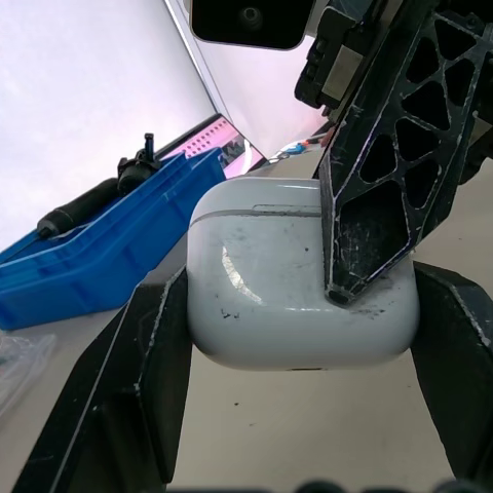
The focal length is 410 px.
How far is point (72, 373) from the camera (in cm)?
6.5
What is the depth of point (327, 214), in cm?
8.4
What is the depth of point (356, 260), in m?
0.08
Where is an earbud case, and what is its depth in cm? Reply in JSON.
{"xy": [257, 277], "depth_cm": 8.1}
